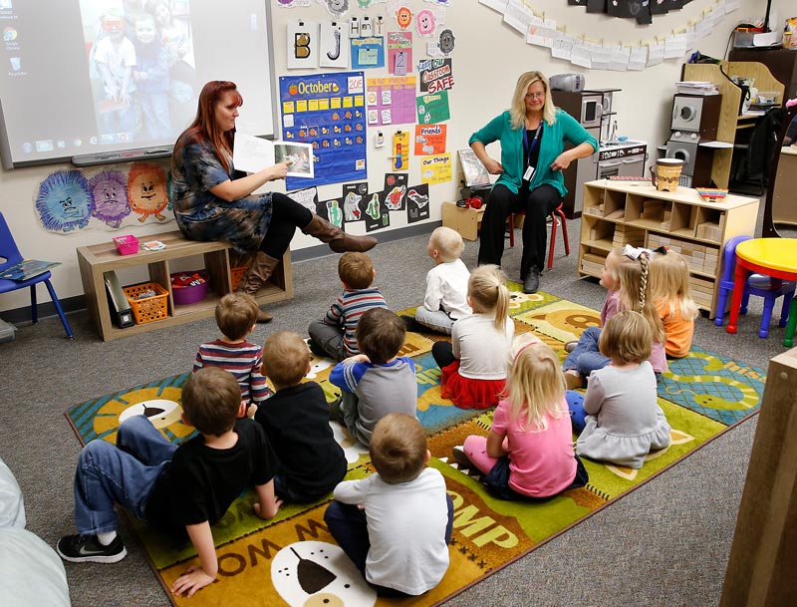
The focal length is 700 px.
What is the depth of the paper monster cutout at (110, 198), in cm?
400.8
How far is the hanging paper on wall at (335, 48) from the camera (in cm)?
457.4
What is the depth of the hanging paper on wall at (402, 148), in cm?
513.3
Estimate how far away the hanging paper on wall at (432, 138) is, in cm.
528.5
